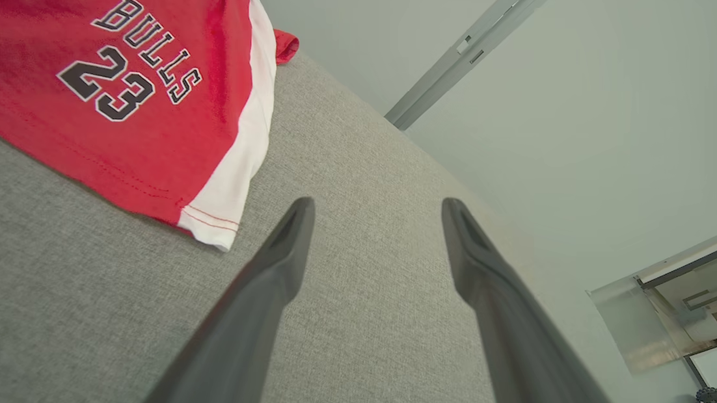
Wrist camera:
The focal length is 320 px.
Question: Check whether the distance from the camera to the surface at (531, 17) exceeds 1300 mm.
Answer: No.

Question: Let me know the depth of the surface at (290, 84).
Answer: 314 mm.

Question: what depth is the surface at (116, 182) at
Answer: 158 mm.

Question: Is the surface at (507, 324) more remote from the camera than the surface at (26, 262)?
Answer: No.

Question: Please report the distance between the lens and the surface at (352, 58).
Answer: 694 mm.

Question: Find the depth of the surface at (574, 132).
Answer: 756 mm.

Question: Roughly how far is the surface at (116, 182) from the surface at (290, 84) in the actual scene?
Answer: 197 mm.

